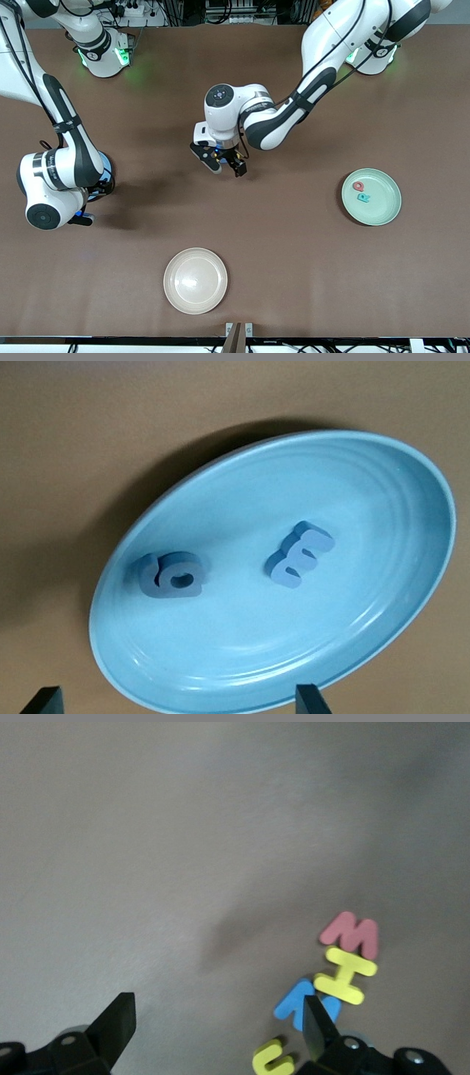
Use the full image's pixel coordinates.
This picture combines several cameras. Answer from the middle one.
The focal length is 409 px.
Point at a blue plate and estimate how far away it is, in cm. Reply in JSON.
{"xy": [374, 499], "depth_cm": 20.9}
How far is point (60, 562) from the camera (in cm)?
18.9
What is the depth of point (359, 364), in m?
0.17
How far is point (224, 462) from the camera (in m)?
0.15
